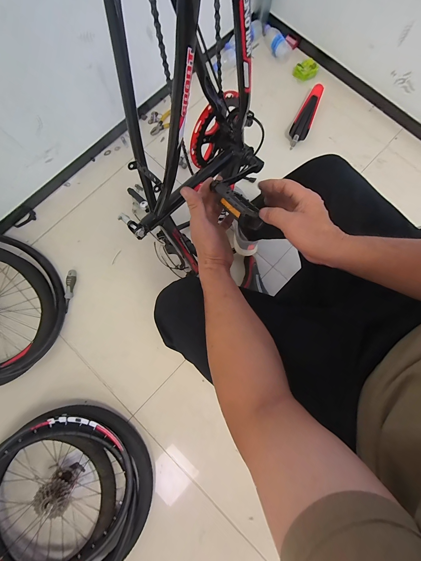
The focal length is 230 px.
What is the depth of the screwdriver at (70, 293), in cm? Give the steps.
Opposite edges: (69, 270), (67, 312)
Actual span across the line of sight ≈ 16.3 cm
Span in pixels = √((69 - 67)² + (312 - 270)²) = 42 px
Distance = focal length × actual span / span in pixels = 230 × 16.3 / 42 = 89.3 cm
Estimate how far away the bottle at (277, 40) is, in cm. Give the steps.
Opposite edges: (264, 26), (287, 58)
Actual span across the line of sight ≈ 18.8 cm
Span in pixels = √((287 - 264)² + (58 - 26)²) = 39 px
Distance = focal length × actual span / span in pixels = 230 × 18.8 / 39 = 110.9 cm
